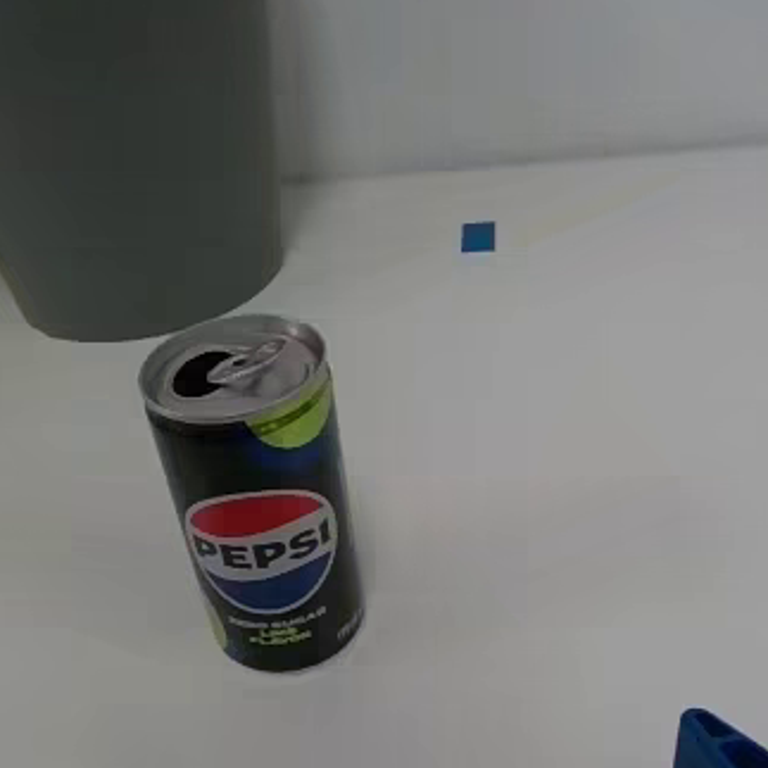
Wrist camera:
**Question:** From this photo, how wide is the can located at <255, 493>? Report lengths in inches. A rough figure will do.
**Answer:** 2 in

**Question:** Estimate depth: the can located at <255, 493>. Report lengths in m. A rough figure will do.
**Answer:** 0.25 m

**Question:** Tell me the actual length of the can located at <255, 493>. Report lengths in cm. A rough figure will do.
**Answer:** 11 cm

